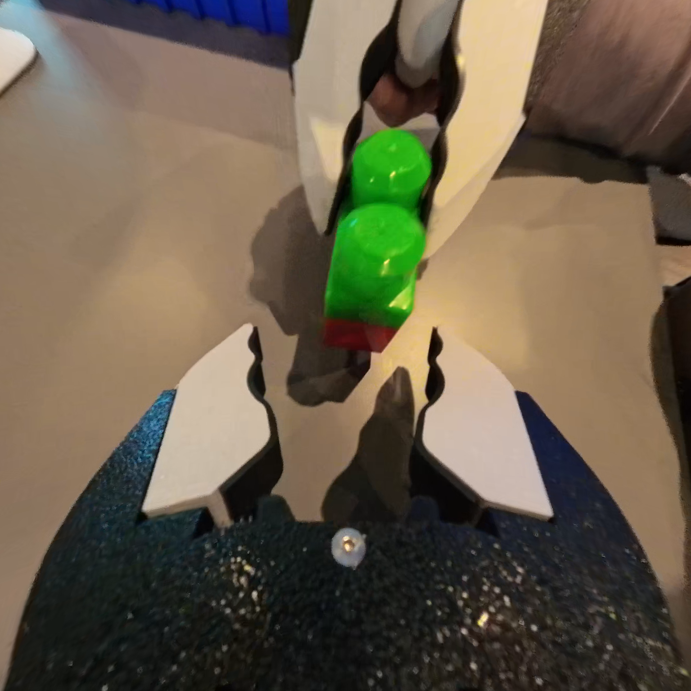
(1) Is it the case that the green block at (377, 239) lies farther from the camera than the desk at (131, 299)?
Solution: No
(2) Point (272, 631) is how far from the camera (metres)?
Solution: 0.041
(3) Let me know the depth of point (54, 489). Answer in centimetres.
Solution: 14.0
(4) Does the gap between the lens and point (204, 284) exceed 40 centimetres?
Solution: No
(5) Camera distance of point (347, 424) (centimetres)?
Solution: 15.8
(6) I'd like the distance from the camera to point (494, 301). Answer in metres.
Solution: 0.189
